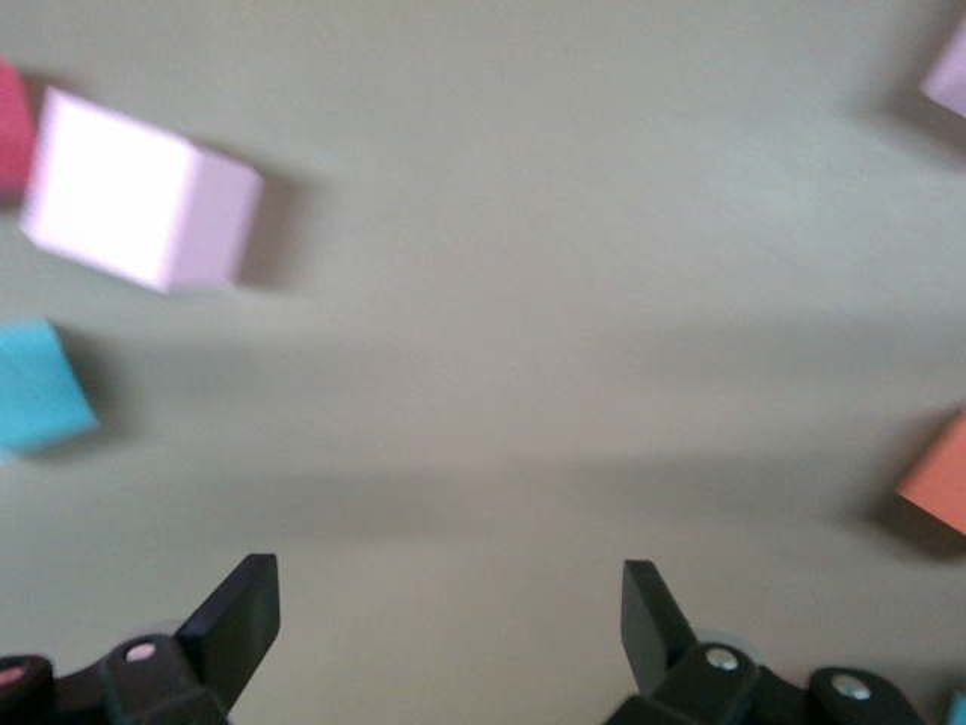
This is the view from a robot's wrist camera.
A crop window is centered on the pink foam cube located at (129, 200). To re-center it on the pinkish-red block located at (933, 487), which way should it slide, left or right?
=> right
With a horizontal ruler's zero at the left edge of the photo, which has the larger reading, the light blue block located at (46, 408) or the pinkish-red block located at (933, 487)?
=> the pinkish-red block
Would you need to subtract from the pink foam cube located at (129, 200)'s x-coordinate to reach the centre's x?
=> no
If the arm reached for the image centre instead of the light blue block located at (46, 408), which way would it need to shift to reach the light blue block located at (46, 408), right or left?
=> left
